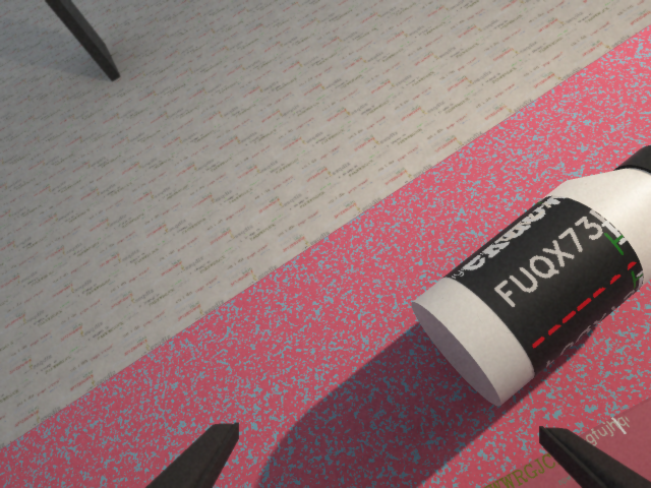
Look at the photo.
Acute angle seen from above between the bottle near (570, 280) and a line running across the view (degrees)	34
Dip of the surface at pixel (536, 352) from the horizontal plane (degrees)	59
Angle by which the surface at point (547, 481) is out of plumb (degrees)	90
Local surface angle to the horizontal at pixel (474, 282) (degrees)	20
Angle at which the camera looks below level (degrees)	55
